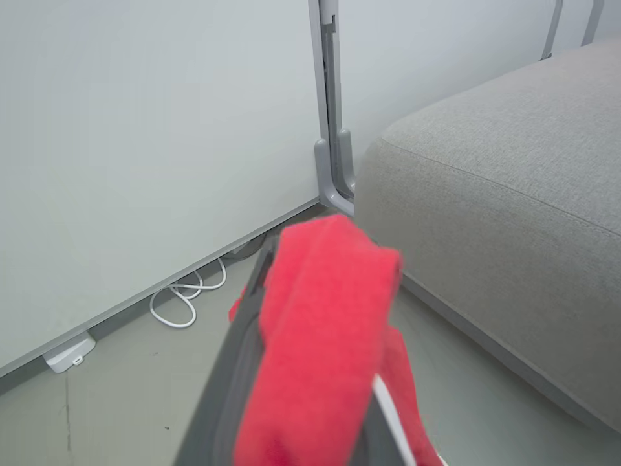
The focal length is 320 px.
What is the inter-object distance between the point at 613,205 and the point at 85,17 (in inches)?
27.60

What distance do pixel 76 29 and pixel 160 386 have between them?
0.615 metres

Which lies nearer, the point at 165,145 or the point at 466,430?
the point at 466,430

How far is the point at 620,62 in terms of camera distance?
0.587 meters

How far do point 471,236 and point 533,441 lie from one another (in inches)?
12.68

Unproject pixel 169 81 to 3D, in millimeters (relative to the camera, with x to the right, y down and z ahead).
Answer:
(-245, -263, 525)

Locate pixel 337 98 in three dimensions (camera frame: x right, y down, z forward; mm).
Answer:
(68, -331, 768)

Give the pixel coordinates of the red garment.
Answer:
[321, 336]

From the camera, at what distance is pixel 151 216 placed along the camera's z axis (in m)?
0.615

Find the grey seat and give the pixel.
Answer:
(528, 193)

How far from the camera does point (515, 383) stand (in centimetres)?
52.9

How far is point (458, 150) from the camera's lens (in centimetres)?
44.8

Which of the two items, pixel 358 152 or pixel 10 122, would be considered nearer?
pixel 10 122

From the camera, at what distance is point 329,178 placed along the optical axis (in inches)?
34.01

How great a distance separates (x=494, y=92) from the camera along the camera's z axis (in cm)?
56.6

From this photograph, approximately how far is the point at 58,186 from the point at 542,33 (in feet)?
5.318

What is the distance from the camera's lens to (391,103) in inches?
34.92

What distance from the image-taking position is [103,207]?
1.813 feet

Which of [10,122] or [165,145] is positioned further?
[165,145]
